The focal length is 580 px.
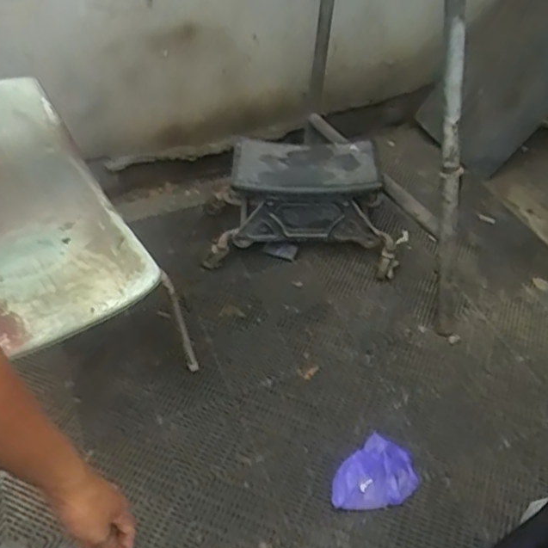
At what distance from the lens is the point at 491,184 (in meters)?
2.11

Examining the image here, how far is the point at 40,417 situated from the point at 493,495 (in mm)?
1170

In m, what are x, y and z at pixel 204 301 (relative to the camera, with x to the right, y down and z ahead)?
(-0.217, 0.086, 1.804)

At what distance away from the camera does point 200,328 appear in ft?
5.68

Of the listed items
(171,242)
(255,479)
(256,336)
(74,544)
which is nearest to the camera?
(74,544)

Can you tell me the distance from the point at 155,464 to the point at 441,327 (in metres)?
0.88

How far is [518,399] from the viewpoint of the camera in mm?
1565

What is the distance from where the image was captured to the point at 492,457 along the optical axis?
57.73 inches

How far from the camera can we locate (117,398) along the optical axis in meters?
1.57

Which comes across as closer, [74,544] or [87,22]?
[74,544]

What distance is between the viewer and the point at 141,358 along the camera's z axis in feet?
5.46

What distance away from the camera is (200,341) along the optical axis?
170.7cm

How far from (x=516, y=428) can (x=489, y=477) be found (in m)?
0.16

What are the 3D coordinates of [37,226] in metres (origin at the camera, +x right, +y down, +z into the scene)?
(-0.575, -0.115, 1.414)

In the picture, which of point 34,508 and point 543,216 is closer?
point 34,508

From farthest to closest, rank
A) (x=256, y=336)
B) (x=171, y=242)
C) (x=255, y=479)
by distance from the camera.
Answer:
(x=171, y=242), (x=256, y=336), (x=255, y=479)

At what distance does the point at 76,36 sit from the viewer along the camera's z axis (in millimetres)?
1748

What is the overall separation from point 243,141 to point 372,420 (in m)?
0.88

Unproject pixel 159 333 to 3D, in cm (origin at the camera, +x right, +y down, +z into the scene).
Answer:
(-33.4, 17.3, 169.2)

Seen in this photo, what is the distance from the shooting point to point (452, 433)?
152.5 centimetres

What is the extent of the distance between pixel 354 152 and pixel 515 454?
0.93 m

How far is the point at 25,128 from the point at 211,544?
1044mm
